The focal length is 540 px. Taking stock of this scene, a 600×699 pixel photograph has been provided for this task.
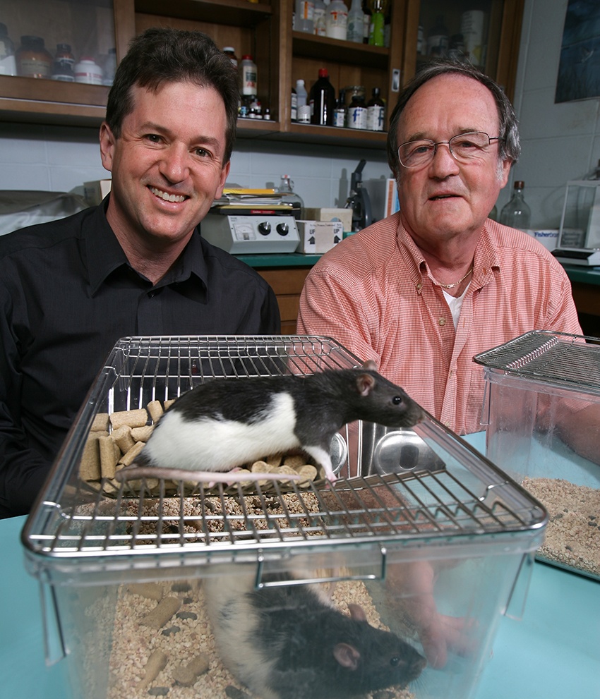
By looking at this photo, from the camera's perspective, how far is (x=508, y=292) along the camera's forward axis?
1.62m

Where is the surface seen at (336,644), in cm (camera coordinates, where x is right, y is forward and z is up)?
(3, 50, -27)

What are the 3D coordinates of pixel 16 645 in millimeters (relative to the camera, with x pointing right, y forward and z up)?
(-334, 637, -349)

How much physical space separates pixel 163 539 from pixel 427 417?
401 mm

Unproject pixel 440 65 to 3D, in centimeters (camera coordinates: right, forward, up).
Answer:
(40, 153, 81)

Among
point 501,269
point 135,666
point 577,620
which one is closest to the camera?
point 135,666

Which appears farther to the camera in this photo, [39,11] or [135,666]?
[39,11]

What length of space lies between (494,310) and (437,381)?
0.28 meters

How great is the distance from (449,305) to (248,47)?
2532 millimetres

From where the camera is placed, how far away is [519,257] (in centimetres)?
165

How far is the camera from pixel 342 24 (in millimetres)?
3287

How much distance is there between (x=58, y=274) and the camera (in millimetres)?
1389

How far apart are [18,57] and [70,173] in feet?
2.08

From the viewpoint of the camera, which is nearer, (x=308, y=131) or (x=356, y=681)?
(x=356, y=681)

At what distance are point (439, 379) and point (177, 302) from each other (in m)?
0.78

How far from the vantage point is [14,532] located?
0.82m

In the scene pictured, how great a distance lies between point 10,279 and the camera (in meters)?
1.35

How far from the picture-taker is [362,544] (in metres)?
0.44

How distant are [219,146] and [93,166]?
2007 millimetres

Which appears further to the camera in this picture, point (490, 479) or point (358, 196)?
point (358, 196)

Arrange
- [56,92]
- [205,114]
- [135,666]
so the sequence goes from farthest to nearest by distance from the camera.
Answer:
[56,92] > [205,114] > [135,666]

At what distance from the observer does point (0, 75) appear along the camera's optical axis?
240 centimetres

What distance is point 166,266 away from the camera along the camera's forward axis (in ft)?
5.13
